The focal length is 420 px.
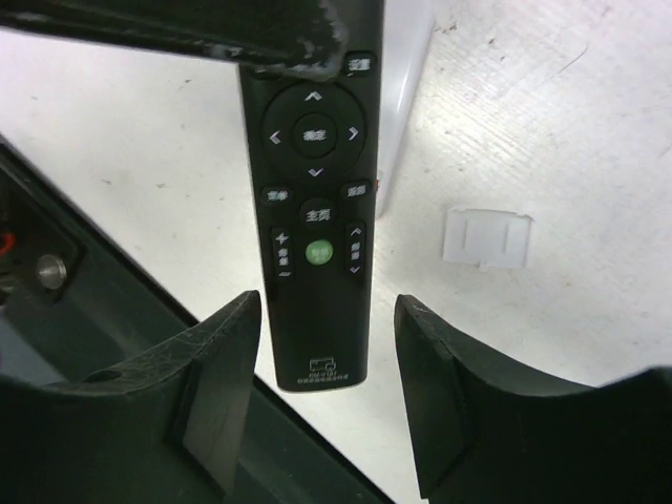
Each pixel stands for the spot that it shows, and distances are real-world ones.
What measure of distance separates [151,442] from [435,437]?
0.063 metres

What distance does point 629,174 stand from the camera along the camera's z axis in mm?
222

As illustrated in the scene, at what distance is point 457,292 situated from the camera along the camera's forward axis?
0.851 feet

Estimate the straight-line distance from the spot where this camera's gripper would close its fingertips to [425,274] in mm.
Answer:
130

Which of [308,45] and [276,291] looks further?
[276,291]

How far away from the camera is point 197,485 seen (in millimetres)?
83

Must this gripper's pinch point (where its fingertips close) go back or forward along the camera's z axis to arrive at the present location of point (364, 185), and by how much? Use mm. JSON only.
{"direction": "back", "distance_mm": 21}

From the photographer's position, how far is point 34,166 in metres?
0.351

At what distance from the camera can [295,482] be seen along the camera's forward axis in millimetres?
317

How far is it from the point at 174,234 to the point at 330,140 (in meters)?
0.235

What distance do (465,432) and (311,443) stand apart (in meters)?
0.263

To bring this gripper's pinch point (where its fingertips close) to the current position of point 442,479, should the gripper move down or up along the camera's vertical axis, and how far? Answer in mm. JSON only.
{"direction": "down", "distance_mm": 31}

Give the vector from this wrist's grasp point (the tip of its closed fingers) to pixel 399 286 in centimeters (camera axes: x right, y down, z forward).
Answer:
(4.6, 0.4, 12.1)

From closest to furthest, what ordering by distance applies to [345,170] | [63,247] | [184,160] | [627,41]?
[345,170] → [627,41] → [184,160] → [63,247]

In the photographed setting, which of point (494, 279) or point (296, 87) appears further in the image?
point (494, 279)

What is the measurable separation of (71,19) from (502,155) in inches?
8.65

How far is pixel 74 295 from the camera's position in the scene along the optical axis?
357mm

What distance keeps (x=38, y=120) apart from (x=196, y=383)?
1.204 feet

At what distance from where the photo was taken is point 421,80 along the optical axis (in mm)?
247

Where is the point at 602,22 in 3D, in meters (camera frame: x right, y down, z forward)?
(0.141, -0.120, 0.215)

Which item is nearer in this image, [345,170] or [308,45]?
[308,45]

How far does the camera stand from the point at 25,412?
1.59 inches

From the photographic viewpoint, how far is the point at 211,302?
31.7 cm

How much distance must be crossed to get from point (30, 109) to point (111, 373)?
1.208 ft

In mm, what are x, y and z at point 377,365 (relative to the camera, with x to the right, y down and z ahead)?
(30, 79, 284)

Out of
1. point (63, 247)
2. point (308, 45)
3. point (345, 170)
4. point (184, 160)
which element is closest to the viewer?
point (308, 45)

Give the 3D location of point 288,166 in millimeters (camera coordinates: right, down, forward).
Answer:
(-13, -24, 120)
